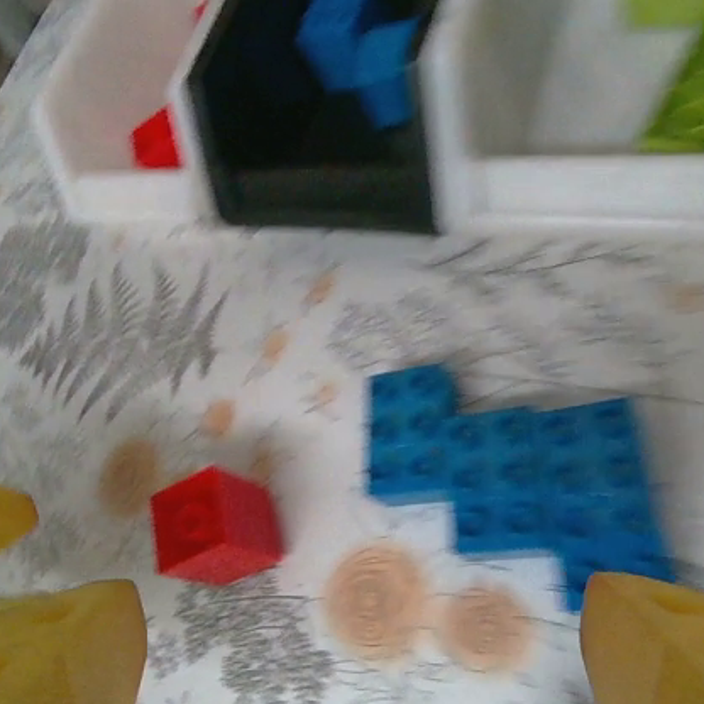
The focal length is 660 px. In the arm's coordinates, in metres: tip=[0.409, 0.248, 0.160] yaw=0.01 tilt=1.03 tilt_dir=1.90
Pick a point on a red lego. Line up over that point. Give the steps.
Red lego: at (217, 520)
Going straight down, the gripper lands at: (573, 668)
Error right in the image ≈ -0.110 m
Error up in the image ≈ 0.052 m
Image right, in the arm's axes = (cos(yaw), sin(yaw)) = (cos(0.01), sin(0.01)) = (1.000, 0.010)
Image up, in the arm's axes = (-sin(yaw), cos(yaw)) = (-0.010, 1.000)
Move = error right × image right + error up × image up = -0.110 × (1.000, 0.010) + 0.052 × (-0.010, 1.000) = (-0.111, 0.051) m
Goal = tip + move = (0.409, 0.248) + (-0.111, 0.051) = (0.298, 0.299) m
Length of the move = √((-0.111)² + 0.051²) = 0.122 m
Lined up before moving (within 0.02 m)? 0.122 ≥ 0.02, so no
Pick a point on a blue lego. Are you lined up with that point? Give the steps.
Blue lego: at (381, 83)
Going straight down, the gripper lands at: (573, 668)
Error right in the image ≈ -0.037 m
Error up in the image ≈ 0.244 m
Image right, in the arm's axes = (cos(yaw), sin(yaw)) = (cos(0.01), sin(0.01)) = (1.000, 0.010)
Image up, in the arm's axes = (-sin(yaw), cos(yaw)) = (-0.010, 1.000)
Move = error right × image right + error up × image up = -0.037 × (1.000, 0.010) + 0.244 × (-0.010, 1.000) = (-0.039, 0.244) m
Goal = tip + move = (0.409, 0.248) + (-0.039, 0.244) = (0.370, 0.492) m
Length of the move = √((-0.039)² + 0.244²) = 0.247 m
Lined up (within 0.02 m)? 0.247 ≥ 0.02, so no
